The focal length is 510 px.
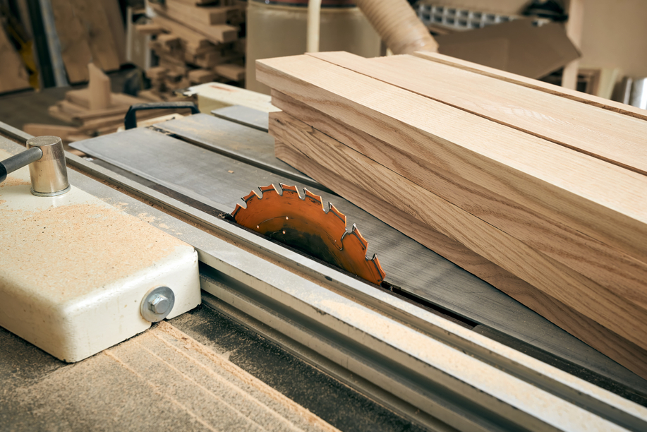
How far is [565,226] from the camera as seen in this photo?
2.61 ft

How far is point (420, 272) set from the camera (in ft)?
3.34

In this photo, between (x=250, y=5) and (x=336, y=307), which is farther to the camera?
(x=250, y=5)

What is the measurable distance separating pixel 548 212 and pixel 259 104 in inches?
59.5

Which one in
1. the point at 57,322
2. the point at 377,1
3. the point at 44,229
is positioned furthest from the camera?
the point at 377,1

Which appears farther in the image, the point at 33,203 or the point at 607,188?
the point at 33,203

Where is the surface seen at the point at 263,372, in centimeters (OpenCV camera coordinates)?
(-9, 24, 77)

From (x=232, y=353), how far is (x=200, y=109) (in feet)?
5.56

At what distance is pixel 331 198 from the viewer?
1.30 metres

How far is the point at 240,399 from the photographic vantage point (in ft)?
2.28

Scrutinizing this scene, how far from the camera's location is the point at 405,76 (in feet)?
4.35

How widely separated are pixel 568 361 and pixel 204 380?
22.5 inches

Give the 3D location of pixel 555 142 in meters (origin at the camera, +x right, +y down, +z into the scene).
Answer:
(0.42, -0.13, 0.93)

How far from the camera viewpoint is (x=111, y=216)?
36.1 inches

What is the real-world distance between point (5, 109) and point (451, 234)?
228 inches

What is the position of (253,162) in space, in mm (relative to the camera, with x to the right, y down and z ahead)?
(-205, -156, 1499)

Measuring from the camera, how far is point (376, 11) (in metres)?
2.85

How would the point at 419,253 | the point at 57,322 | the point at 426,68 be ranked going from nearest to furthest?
the point at 57,322 < the point at 419,253 < the point at 426,68

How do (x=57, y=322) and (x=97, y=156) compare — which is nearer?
(x=57, y=322)

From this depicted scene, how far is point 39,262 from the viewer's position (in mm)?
782

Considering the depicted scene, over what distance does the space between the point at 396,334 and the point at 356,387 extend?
0.36 feet

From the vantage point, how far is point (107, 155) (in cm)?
152

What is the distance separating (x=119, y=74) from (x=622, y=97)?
5808 mm
